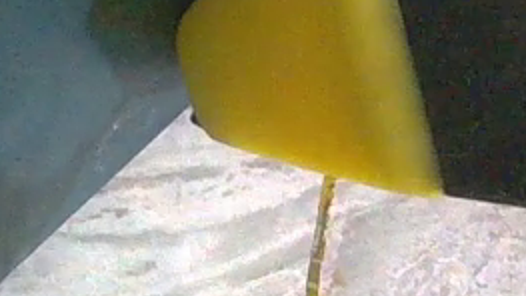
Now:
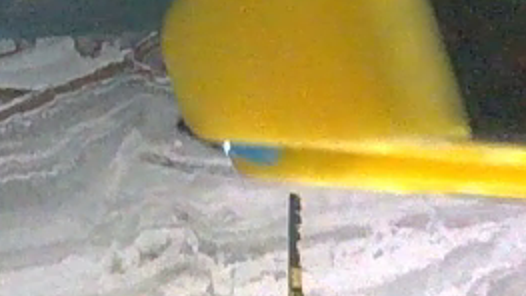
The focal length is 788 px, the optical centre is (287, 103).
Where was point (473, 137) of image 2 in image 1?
moved
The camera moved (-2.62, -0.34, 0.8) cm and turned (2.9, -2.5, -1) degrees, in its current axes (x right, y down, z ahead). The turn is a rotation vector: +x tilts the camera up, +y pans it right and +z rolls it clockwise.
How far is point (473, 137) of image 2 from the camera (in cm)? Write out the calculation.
Same point in image 1: it moved, so can't triangulate
Depth by eye ≈ 6.9 cm
